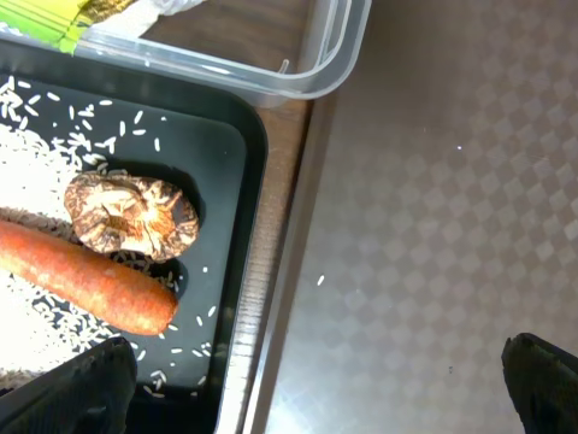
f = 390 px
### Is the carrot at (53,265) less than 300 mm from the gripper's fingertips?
Yes

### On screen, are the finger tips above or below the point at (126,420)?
Above

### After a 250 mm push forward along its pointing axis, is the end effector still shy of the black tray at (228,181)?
No

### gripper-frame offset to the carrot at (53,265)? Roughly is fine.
129 mm left; 31 mm down; 87 mm forward

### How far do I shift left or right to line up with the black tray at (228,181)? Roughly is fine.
52 mm left

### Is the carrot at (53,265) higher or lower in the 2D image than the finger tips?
Higher

